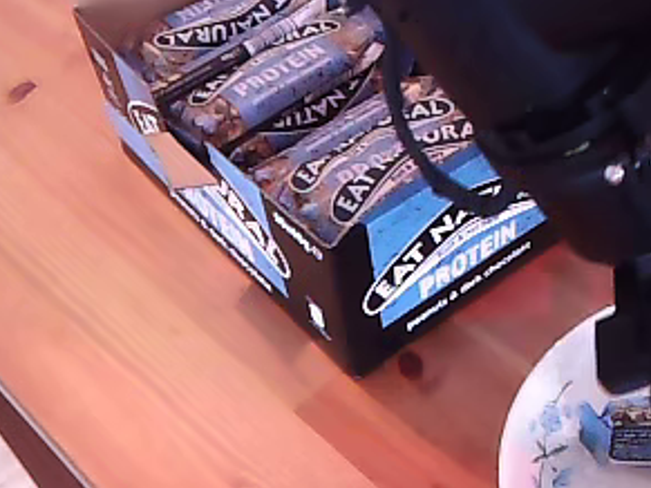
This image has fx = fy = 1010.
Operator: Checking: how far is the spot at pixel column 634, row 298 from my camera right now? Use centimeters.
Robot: 28.9 cm
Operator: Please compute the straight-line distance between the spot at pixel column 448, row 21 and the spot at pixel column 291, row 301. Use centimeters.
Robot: 25.2 cm
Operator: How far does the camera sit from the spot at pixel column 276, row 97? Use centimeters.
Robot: 52.6 cm
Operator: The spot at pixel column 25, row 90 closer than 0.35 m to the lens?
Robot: No
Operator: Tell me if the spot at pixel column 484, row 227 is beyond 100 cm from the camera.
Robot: No
